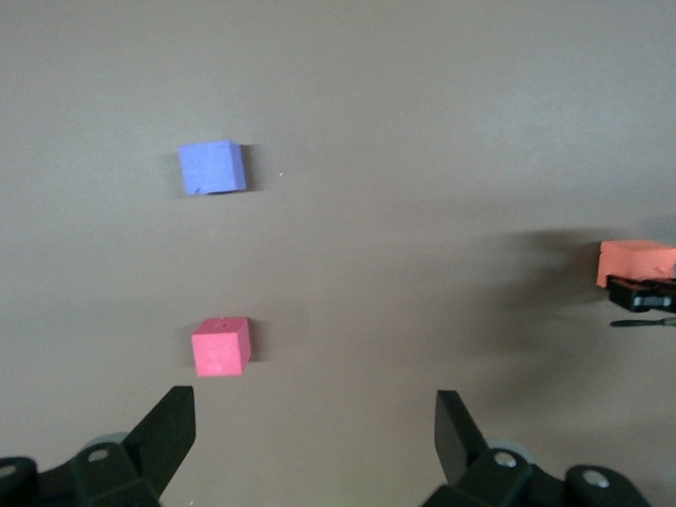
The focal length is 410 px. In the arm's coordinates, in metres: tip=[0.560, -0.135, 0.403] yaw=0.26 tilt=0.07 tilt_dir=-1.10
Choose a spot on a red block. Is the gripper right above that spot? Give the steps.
Red block: pixel (222, 348)
Going straight down, the gripper lands at: (329, 257)
Error right in the image: about -0.142 m
Error up in the image: about -0.107 m
Image right, in the arm's axes = (cos(yaw), sin(yaw)) = (cos(0.26), sin(0.26)) = (0.966, 0.257)
Image up, in the arm's axes = (-sin(yaw), cos(yaw)) = (-0.257, 0.966)
Move = error right * image right + error up * image up = -0.142 * (0.966, 0.257) + (-0.107) * (-0.257, 0.966) = (-0.110, -0.140) m
Goal = tip + move = (0.560, -0.135) + (-0.110, -0.140) = (0.450, -0.275) m
Distance to move = sqrt((-0.110)^2 + (-0.140)^2) = 0.178 m
Lined up (within 0.02 m)? 0.178 >= 0.02, so no
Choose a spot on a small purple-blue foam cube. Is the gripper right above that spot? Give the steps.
Small purple-blue foam cube: pixel (212, 164)
Going straight down, the gripper lands at: (329, 257)
Error right in the image: about -0.135 m
Error up in the image: about 0.126 m
Image right, in the arm's axes = (cos(yaw), sin(yaw)) = (cos(0.26), sin(0.26)) = (0.966, 0.257)
Image up, in the arm's axes = (-sin(yaw), cos(yaw)) = (-0.257, 0.966)
Move = error right * image right + error up * image up = -0.135 * (0.966, 0.257) + 0.126 * (-0.257, 0.966) = (-0.163, 0.087) m
Goal = tip + move = (0.560, -0.135) + (-0.163, 0.087) = (0.397, -0.048) m
Distance to move = sqrt((-0.163)^2 + 0.087^2) = 0.185 m
Lined up (within 0.02 m)? 0.185 >= 0.02, so no
